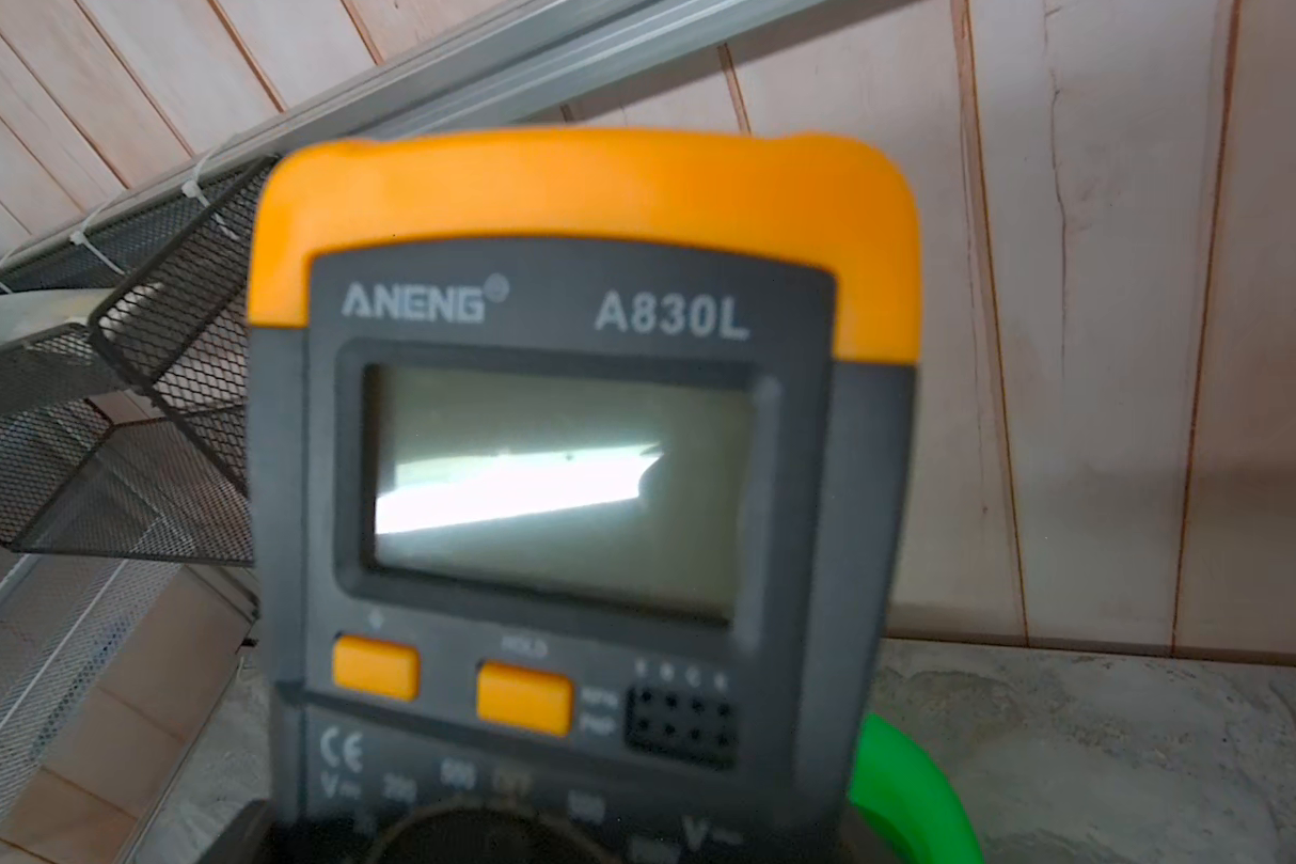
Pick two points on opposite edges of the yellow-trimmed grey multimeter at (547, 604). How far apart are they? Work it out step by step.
Actual span ≈ 6.1 cm
Edges: (263, 602), (884, 607)
Span in the image = √((884 - 263)² + (607 - 602)²) = 621 px
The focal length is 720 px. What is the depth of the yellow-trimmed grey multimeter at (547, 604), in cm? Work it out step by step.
Depth = focal length × actual span / span in the image = 720 × 6.1 / 621 = 7.1 cm
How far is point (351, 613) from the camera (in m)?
0.074
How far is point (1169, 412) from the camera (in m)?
0.306
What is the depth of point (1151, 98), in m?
0.238
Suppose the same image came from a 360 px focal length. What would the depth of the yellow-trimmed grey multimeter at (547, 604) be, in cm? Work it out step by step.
Depth = focal length × actual span / span in the image = 360 × 6.1 / 621 = 3.5 cm
